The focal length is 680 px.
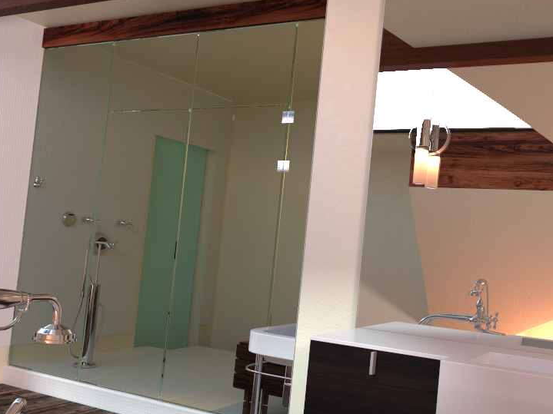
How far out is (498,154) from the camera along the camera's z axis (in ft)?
7.07

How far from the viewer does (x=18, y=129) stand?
15.4 feet

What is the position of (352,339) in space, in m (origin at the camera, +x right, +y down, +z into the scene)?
(0.22, 0.39, 2.00)

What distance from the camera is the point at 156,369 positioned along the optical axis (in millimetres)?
4073

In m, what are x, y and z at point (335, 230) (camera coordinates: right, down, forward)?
(0.21, 0.09, 2.42)

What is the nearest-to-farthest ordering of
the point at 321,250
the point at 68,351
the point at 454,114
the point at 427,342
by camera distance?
1. the point at 427,342
2. the point at 454,114
3. the point at 321,250
4. the point at 68,351

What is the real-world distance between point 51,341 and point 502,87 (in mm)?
1655

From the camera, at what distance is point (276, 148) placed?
12.5 ft

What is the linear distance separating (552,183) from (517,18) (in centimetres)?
55

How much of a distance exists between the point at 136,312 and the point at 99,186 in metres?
0.88

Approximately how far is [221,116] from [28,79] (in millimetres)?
1621

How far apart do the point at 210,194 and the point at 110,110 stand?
1012mm

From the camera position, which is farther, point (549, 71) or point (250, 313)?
point (250, 313)

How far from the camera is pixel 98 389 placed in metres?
4.25

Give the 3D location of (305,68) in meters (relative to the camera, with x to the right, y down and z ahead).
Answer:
(0.16, -0.76, 3.78)

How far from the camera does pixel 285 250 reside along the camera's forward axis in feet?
12.1

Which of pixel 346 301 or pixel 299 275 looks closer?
pixel 346 301

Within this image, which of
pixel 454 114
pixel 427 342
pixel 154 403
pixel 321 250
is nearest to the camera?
pixel 427 342

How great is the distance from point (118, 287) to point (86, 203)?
0.63m

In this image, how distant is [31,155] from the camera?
479 cm

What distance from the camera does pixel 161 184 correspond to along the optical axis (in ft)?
13.7

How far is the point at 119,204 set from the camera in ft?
14.2

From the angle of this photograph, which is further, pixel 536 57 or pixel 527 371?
pixel 536 57
